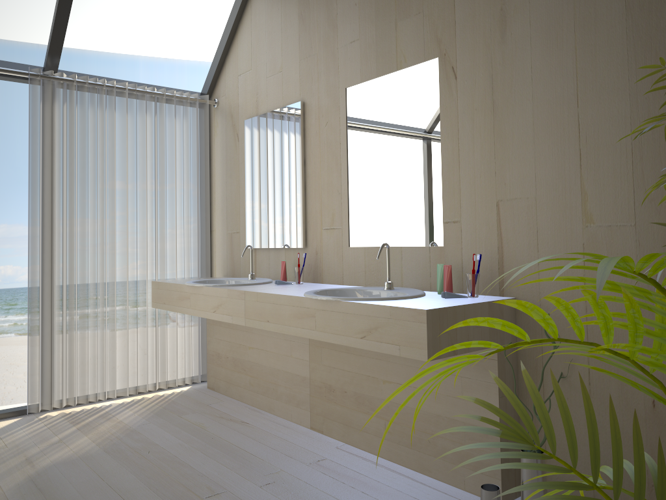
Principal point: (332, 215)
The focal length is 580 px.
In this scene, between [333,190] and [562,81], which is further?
[333,190]

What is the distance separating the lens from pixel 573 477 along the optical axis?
211cm

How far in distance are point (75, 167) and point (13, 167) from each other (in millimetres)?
10367

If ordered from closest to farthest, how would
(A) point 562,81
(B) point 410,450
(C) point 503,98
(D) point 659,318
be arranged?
(D) point 659,318 < (A) point 562,81 < (C) point 503,98 < (B) point 410,450

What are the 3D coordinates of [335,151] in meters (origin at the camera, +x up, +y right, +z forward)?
(0.35, 0.02, 3.19)

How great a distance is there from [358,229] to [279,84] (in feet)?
3.84

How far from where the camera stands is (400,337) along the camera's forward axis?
6.75 ft

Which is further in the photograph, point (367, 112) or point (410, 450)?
point (367, 112)

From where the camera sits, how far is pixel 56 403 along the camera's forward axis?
3516 mm

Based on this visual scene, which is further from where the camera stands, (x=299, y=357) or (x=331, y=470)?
(x=299, y=357)

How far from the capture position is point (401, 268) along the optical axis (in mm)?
2791

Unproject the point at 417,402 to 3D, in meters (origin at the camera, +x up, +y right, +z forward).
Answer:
(-0.82, 0.37, 2.52)

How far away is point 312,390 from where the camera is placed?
10.2 feet

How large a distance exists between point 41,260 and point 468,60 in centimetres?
275

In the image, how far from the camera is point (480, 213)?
7.99 ft

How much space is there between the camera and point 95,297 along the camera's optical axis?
12.0 feet

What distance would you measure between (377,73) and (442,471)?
6.19 feet

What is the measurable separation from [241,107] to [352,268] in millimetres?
1571

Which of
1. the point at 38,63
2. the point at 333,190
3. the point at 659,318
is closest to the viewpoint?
the point at 659,318

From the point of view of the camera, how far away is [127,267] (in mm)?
3786

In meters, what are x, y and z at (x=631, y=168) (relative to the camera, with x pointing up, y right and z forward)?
(0.16, 1.02, 1.96)

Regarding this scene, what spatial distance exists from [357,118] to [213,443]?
6.03ft

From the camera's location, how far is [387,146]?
288cm
